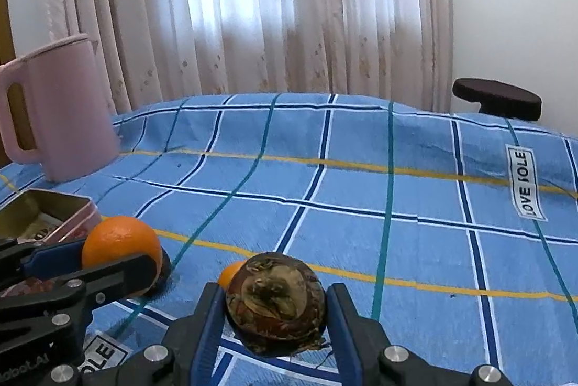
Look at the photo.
Input: Do you know how wide the dark fruit located at [276, 307] is?
1. 0.036 m
2. 0.059 m
Output: 1
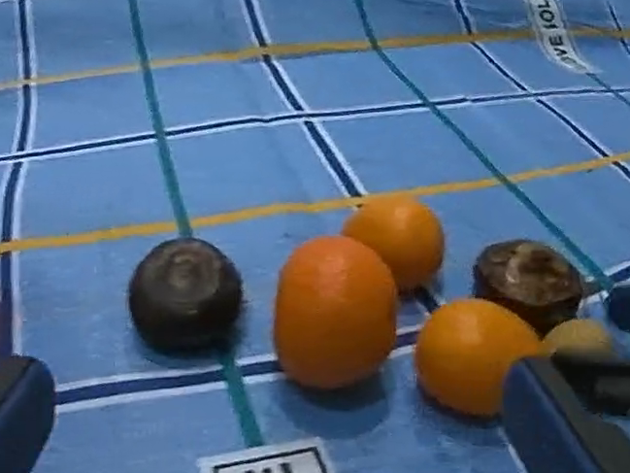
Input: Do you know how wide the dark round fruit located at [186, 290] is?
1. 0.038 m
2. 0.067 m
Output: 1
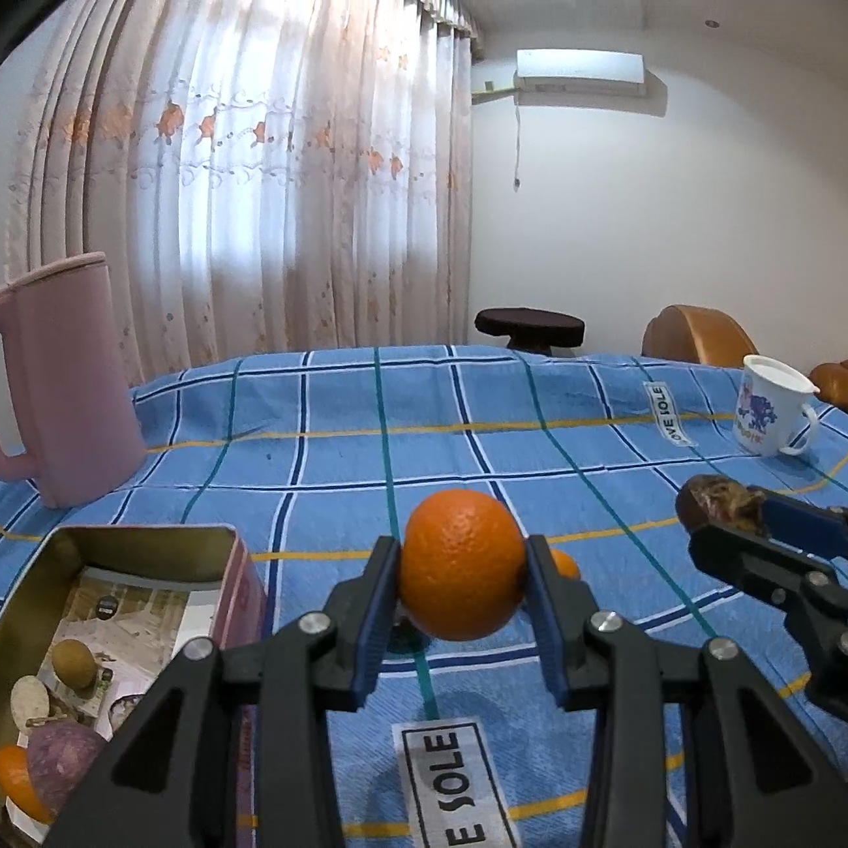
Input: Do you know how wide the small orange fruit located at [463, 560] is?
1. 0.078 m
2. 0.034 m
3. 0.052 m
Output: 2
